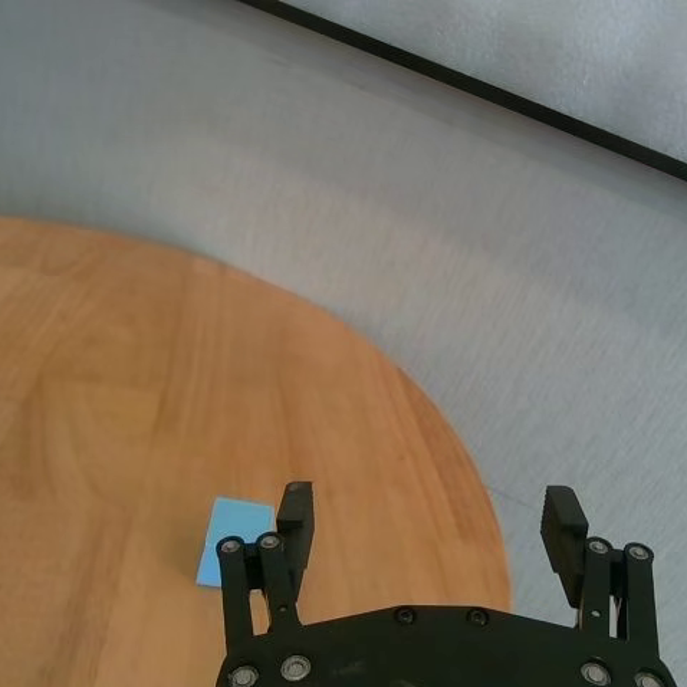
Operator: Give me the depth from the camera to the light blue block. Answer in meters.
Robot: 0.282 m
